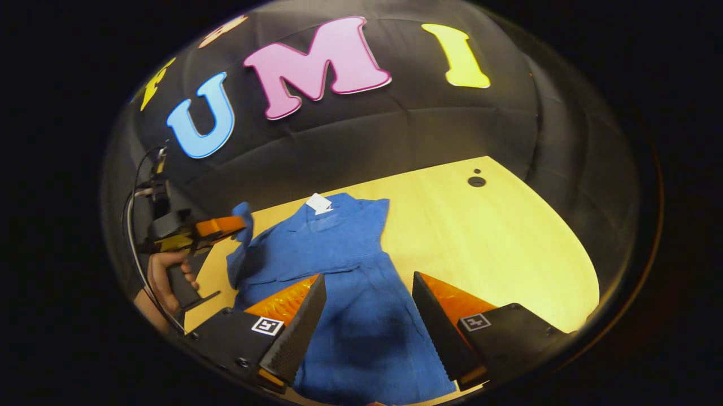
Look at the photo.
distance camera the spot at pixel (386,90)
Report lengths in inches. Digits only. 16.2
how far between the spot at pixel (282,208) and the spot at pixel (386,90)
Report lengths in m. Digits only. 0.590
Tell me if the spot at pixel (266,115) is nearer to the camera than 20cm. nope
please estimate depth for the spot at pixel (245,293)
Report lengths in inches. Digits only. 13.0
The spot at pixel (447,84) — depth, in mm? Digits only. 382
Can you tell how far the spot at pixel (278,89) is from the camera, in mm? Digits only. 392
